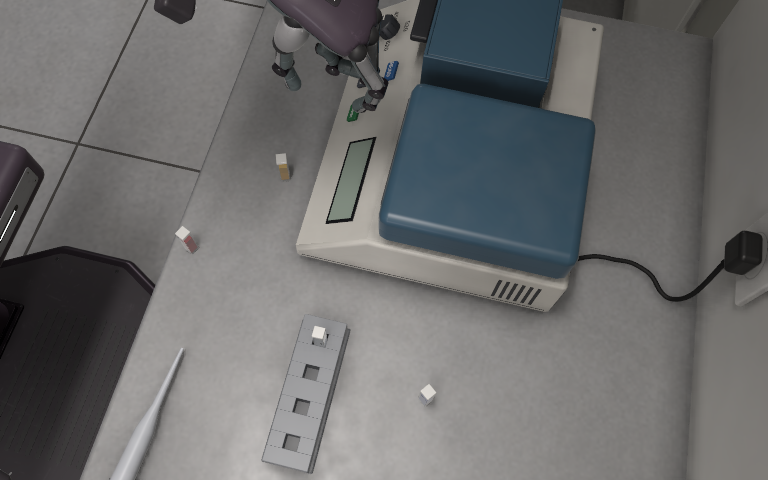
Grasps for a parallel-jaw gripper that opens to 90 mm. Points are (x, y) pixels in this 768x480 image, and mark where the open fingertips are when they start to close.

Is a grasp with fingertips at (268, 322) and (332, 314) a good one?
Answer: No

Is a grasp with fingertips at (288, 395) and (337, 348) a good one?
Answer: No

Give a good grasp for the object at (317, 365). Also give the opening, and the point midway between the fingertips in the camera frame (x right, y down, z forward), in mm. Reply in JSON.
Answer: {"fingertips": [[276, 385], [338, 400]], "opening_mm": 74, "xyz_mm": [-89, 177, 801]}

